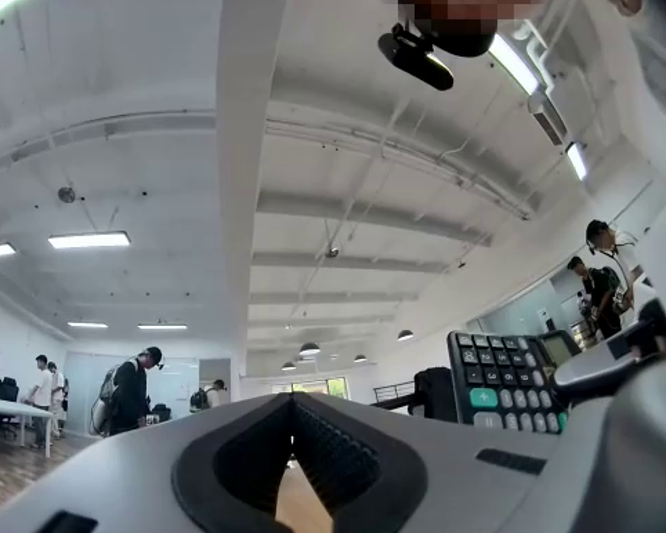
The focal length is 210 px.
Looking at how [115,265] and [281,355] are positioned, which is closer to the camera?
[115,265]

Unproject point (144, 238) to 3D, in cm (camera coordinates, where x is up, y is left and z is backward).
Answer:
(59.4, 318.7, -271.4)

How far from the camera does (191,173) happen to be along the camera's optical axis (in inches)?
87.57

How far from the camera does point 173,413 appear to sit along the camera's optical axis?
11.926 feet

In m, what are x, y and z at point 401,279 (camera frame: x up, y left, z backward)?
(-0.357, -1.995, -6.096)

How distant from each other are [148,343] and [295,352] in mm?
4859

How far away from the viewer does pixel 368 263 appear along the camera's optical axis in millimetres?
4993

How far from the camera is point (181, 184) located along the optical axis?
2.290m

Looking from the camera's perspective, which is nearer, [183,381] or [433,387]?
[433,387]

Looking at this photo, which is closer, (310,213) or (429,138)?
(429,138)

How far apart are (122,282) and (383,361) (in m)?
8.391

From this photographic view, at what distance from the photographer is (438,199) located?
12.048 feet

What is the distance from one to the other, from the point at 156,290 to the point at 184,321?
1.451m

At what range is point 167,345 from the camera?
14.822 feet

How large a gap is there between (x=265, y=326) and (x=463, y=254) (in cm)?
600.2

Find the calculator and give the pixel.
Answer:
(506, 384)

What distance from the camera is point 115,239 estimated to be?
159.5 centimetres

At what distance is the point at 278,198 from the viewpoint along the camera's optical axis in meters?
2.959
